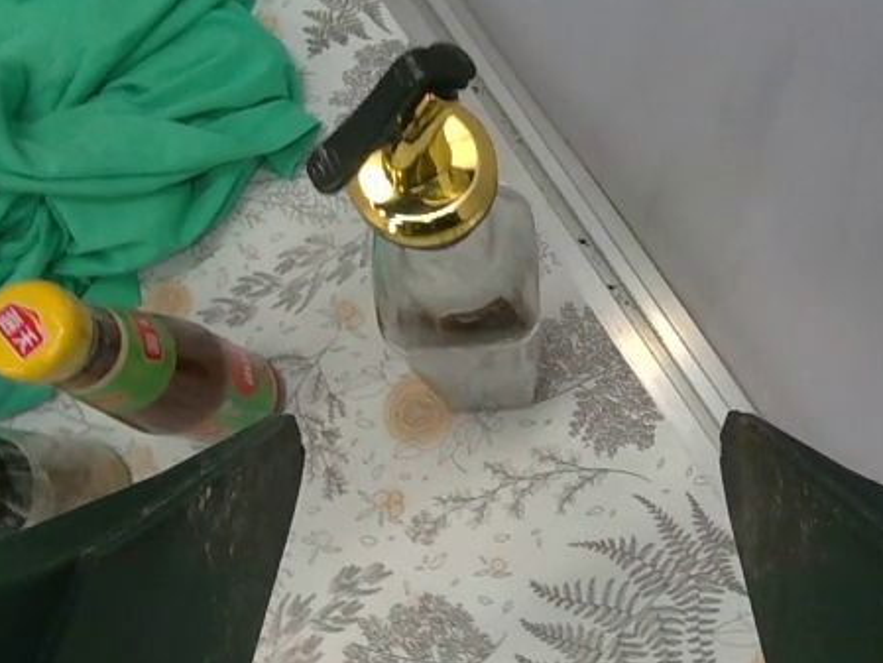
fingertip-to-yellow cap distance - 7.0 inches
the bottle at pixel (158, 372) depth along approach from the gripper tips - 3.8 inches
lateral gap from the gripper to the bottle at pixel (158, 372) - left by 5.4 inches
